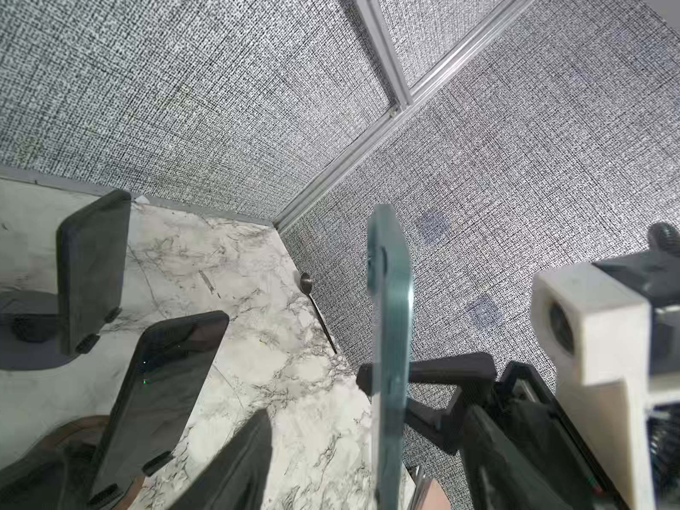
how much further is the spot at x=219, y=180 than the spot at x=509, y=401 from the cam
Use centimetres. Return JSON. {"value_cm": 47.8}
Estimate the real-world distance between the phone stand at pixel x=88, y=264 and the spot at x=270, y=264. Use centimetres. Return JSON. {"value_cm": 44.5}
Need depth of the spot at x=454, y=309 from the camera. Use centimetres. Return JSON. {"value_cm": 67.1}
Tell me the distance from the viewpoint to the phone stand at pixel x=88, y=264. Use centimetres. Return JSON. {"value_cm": 25.2}
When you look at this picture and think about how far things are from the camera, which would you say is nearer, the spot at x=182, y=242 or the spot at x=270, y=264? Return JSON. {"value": "spot at x=182, y=242"}
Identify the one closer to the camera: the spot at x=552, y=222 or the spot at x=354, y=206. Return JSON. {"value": "spot at x=552, y=222"}
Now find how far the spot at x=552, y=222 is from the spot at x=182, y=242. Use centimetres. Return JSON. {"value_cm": 74.5}
